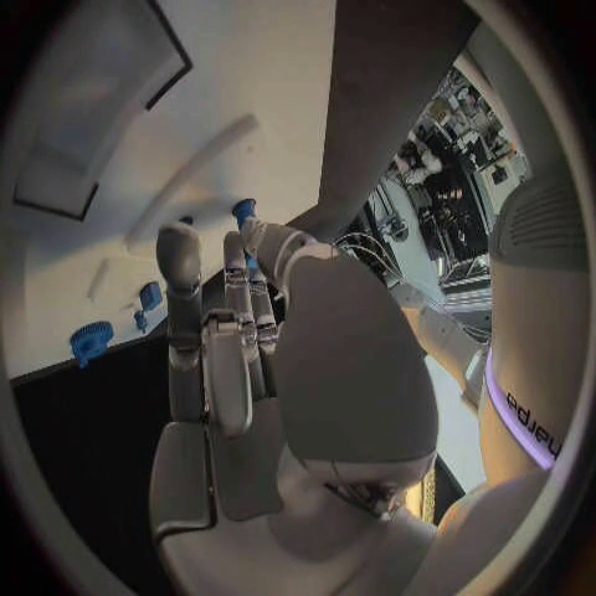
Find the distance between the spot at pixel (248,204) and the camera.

Maybe 128 millimetres.

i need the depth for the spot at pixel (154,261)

It's roughly 116 millimetres from the lens.

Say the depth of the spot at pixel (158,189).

Estimated at 68 millimetres.

